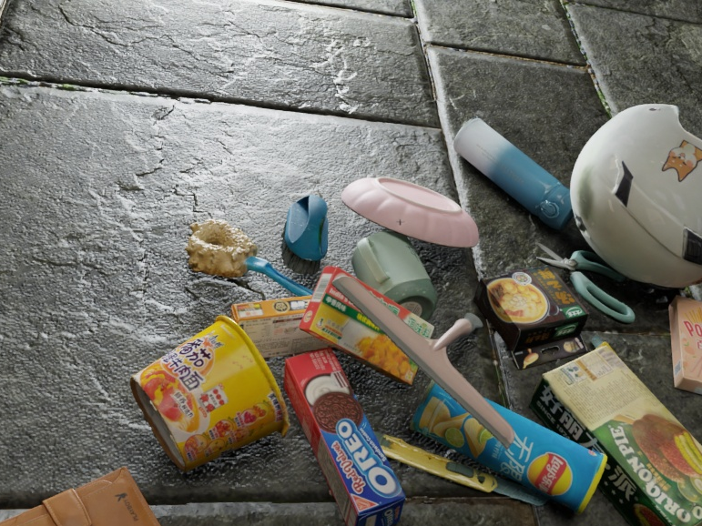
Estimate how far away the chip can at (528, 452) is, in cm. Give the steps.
Edge pixels: (423, 401), (597, 487)
True size parallel to the image plane ≈ 21.5 cm
Apparent size = √((597 - 423)² + (487 - 401)²) = 194 px
Focal length ≈ 840 px
Depth = focal length × true size / apparent size = 840 × 21.5 / 194 = 93.1 cm
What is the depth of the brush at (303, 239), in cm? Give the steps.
Edge pixels: (307, 195), (306, 274)
True size parallel to the image plane ≈ 9.9 cm
Apparent size = √((307 - 306)² + (274 - 195)²) = 79 px
Depth = focal length × true size / apparent size = 840 × 9.9 / 79 = 105.3 cm
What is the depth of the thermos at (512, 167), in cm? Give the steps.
Edge pixels: (459, 129), (571, 218)
True size parallel to the image plane ≈ 21.7 cm
Apparent size = √((571 - 459)² + (218 - 129)²) = 143 px
Depth = focal length × true size / apparent size = 840 × 21.7 / 143 = 127.5 cm
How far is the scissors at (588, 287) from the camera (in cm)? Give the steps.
Edge pixels: (537, 243), (635, 318)
True size parallel to the image plane ≈ 17.2 cm
Apparent size = √((635 - 537)² + (318 - 243)²) = 123 px
Depth = focal length × true size / apparent size = 840 × 17.2 / 123 = 117.5 cm
